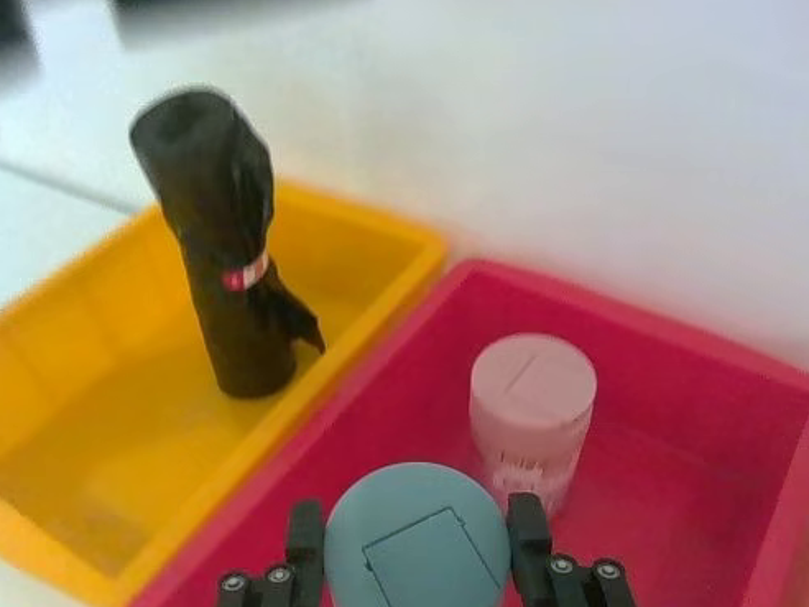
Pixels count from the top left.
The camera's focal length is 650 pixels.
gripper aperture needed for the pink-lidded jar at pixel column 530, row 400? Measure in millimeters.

49 mm

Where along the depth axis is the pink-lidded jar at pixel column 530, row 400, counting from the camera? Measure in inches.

10.0 in

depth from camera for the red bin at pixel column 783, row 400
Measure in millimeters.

273 mm

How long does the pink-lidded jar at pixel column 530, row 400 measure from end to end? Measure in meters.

0.072 m

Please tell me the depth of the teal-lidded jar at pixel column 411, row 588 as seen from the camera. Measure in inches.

6.2 in

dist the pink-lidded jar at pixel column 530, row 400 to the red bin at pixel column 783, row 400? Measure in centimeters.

11.5 cm

